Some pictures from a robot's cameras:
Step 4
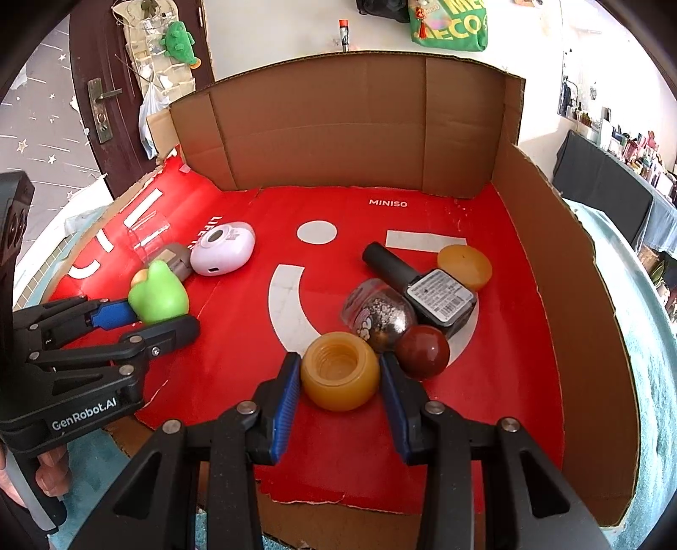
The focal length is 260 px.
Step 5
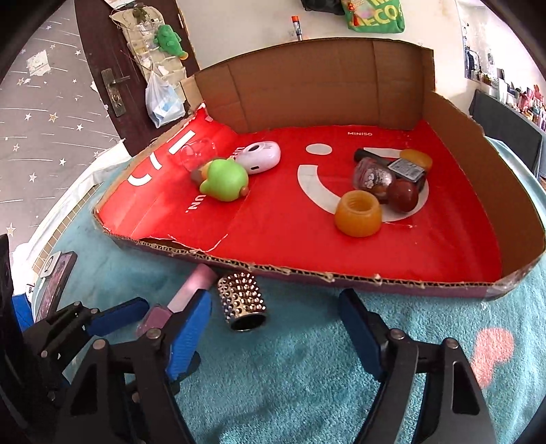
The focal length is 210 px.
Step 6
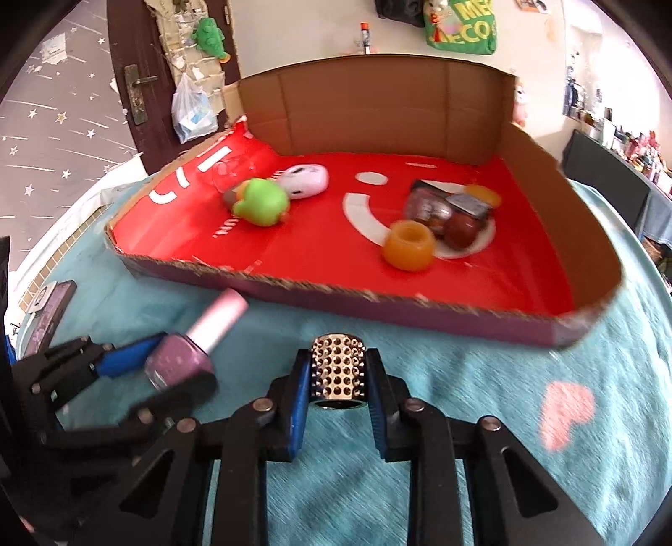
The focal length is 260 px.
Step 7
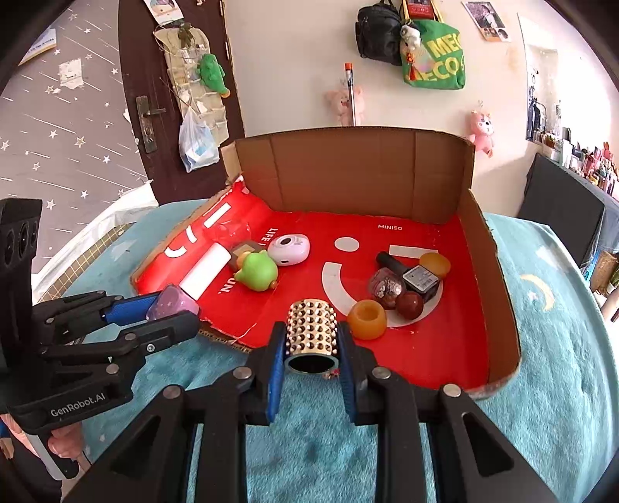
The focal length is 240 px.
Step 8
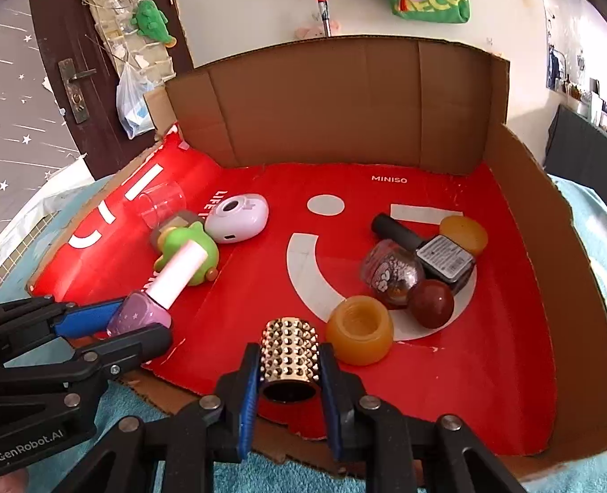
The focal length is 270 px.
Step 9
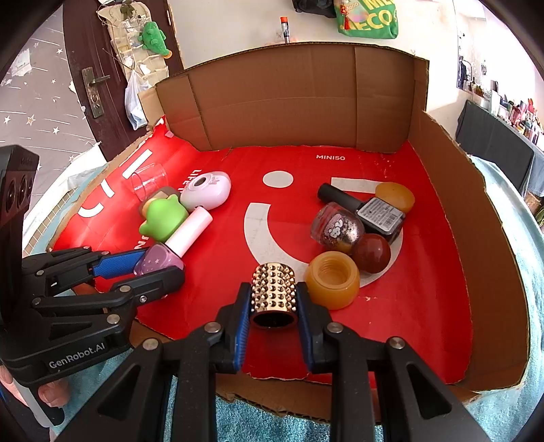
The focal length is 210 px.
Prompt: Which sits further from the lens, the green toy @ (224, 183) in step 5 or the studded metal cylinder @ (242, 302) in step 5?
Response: The green toy

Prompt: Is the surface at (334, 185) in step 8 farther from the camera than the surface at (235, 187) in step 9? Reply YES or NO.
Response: YES

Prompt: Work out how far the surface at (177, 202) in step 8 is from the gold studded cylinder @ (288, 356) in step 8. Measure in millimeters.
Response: 230 millimeters

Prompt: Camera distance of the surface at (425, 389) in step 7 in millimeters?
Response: 71 millimeters

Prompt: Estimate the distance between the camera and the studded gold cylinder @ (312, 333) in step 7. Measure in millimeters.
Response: 103 millimeters

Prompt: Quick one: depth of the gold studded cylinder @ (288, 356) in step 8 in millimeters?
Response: 97 millimeters

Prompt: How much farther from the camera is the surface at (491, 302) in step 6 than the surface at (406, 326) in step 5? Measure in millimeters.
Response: 44 millimeters

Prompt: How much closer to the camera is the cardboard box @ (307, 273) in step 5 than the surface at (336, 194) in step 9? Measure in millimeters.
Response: 73 millimeters

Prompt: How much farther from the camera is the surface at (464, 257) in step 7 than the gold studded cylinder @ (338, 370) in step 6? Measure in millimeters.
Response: 126 millimeters

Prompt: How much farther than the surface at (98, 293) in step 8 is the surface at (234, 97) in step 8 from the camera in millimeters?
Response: 76 millimeters

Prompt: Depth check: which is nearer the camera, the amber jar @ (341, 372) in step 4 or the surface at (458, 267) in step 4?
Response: The amber jar @ (341, 372) in step 4

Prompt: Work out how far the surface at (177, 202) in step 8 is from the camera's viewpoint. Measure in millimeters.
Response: 266 millimeters

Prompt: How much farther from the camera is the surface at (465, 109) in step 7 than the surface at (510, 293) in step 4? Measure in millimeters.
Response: 708 millimeters

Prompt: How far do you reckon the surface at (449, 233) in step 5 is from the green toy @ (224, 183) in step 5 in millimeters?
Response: 198 millimeters

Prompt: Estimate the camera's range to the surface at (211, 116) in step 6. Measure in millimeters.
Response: 780 millimeters

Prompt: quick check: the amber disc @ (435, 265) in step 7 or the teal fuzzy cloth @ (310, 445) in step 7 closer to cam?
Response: The teal fuzzy cloth

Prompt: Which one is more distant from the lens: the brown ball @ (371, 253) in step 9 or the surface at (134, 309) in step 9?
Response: The brown ball @ (371, 253) in step 9

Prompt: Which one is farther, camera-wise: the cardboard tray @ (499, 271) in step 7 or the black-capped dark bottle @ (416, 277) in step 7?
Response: The black-capped dark bottle

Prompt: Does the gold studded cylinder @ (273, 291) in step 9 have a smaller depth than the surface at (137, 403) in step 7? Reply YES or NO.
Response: YES

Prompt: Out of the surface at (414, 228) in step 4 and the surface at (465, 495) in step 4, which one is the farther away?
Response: The surface at (414, 228) in step 4

